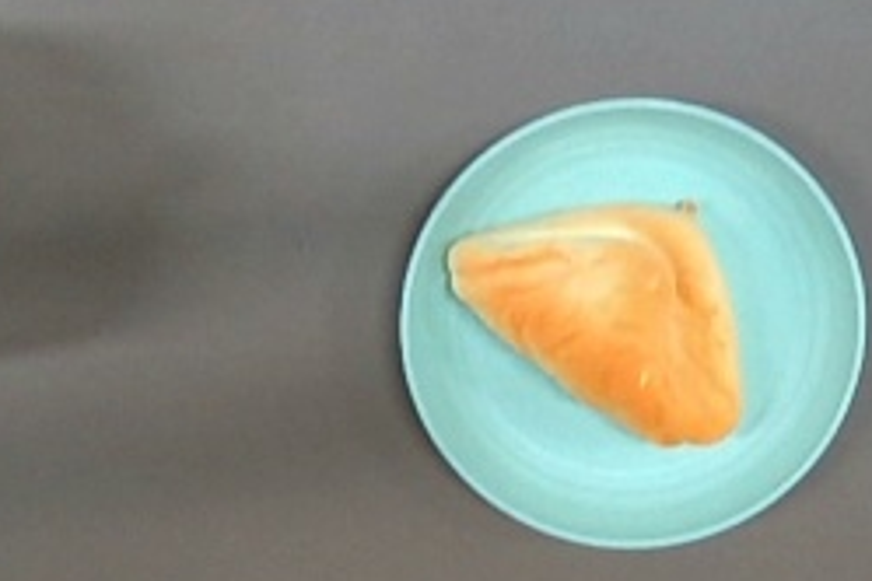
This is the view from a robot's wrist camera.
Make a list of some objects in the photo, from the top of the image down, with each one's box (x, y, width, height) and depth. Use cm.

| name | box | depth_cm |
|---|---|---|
| light green plate | [399, 98, 466, 452] | 60.6 |
| toasted bread slice | [448, 203, 294, 241] | 55.7 |

